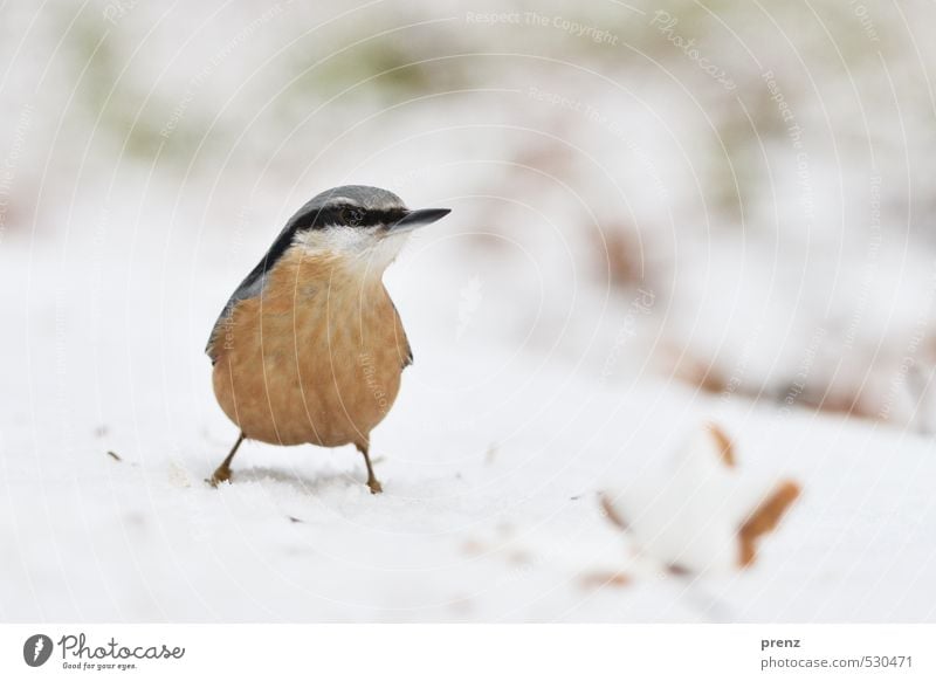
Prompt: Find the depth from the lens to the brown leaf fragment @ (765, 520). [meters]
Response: 0.451 meters

